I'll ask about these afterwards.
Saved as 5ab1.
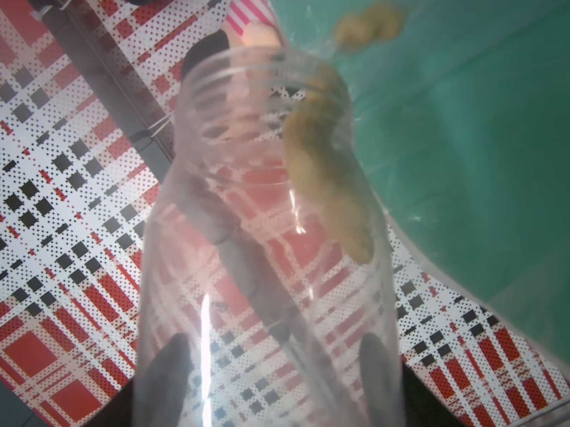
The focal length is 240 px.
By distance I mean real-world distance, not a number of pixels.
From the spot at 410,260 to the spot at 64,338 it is 62 centimeters.
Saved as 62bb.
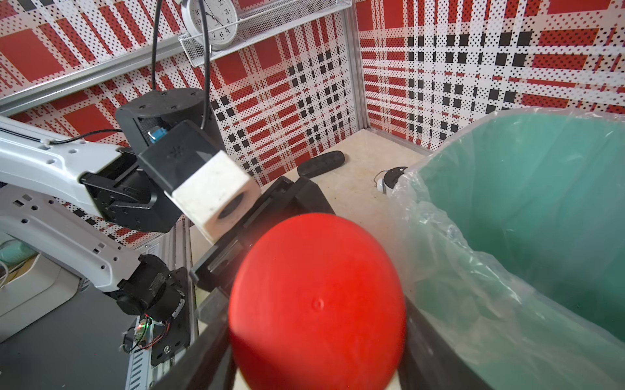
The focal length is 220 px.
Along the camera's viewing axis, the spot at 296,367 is 7 centimeters out.
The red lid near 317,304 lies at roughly 7 centimeters from the camera.
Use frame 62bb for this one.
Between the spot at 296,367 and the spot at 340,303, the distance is 2 centimeters.
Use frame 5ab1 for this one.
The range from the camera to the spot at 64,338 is 41 centimeters.
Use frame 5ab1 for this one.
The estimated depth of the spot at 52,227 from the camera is 37 centimeters.
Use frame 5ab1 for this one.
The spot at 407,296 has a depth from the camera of 45 centimeters.
